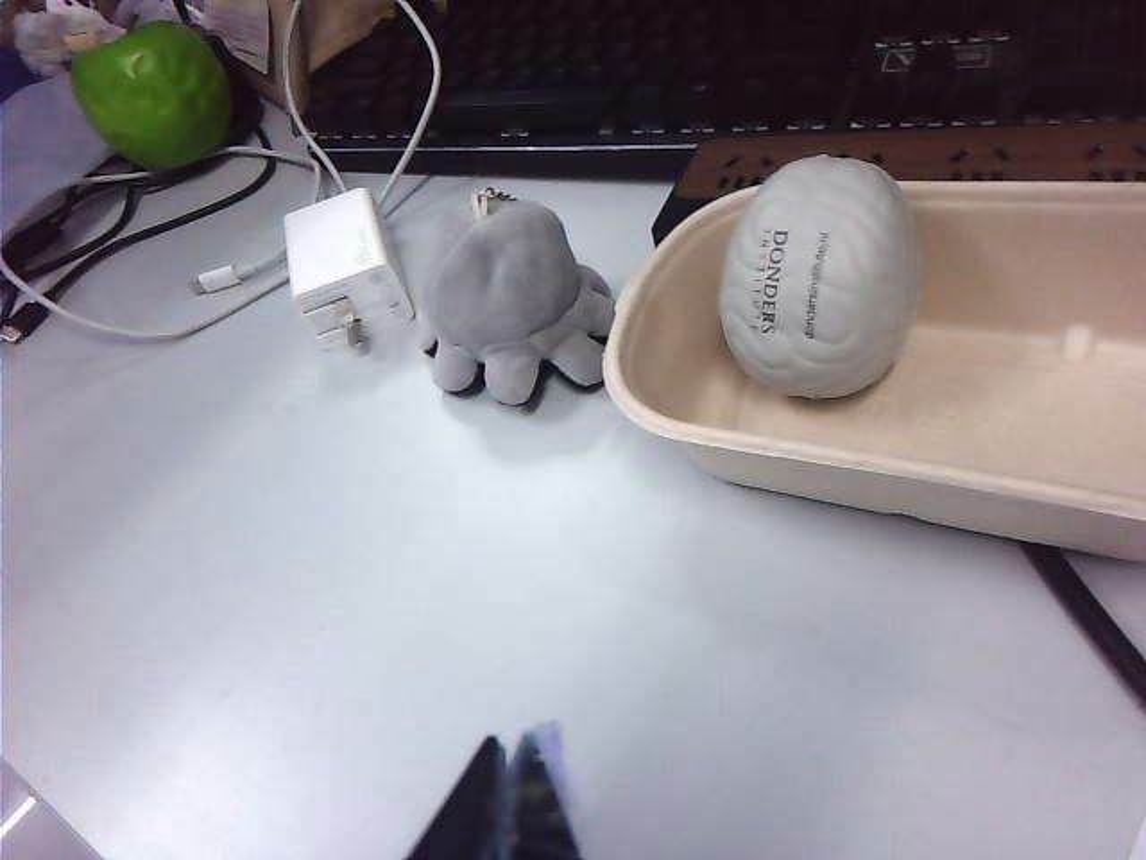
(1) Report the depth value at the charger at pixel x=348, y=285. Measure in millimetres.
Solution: The depth is 341 millimetres.
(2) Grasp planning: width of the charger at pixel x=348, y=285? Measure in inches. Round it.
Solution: Looks like 2 inches.
